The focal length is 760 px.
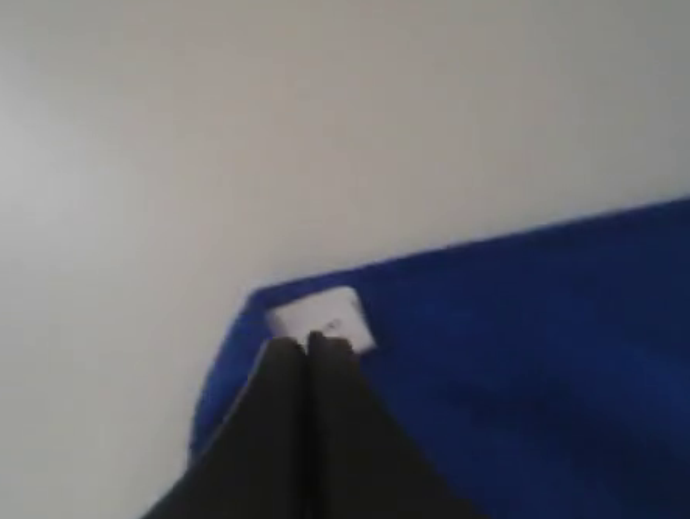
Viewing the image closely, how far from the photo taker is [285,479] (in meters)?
0.080

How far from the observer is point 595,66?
0.716 feet

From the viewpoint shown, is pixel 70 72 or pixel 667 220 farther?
pixel 70 72

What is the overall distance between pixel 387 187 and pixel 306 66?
0.048 metres

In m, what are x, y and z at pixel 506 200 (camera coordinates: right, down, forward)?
(0.044, -0.016, 0.212)

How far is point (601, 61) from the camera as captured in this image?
21.8cm

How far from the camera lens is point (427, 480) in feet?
0.266

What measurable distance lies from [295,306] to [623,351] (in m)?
0.083

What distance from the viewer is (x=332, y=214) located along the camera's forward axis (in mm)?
219

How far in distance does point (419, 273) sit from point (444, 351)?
0.021m

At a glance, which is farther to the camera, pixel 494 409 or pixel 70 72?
pixel 70 72

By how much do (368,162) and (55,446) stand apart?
0.387 feet

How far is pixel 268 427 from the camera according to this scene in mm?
90

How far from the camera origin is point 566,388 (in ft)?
0.643

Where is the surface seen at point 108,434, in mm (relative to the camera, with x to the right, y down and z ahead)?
(-65, 48, 213)

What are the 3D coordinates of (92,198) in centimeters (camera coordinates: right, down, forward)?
(-7.8, -1.9, 23.1)

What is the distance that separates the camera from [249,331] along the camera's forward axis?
0.212 m

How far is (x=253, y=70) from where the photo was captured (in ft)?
0.770

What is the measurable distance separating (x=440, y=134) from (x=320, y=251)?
0.048 m

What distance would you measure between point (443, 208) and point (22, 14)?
160 mm
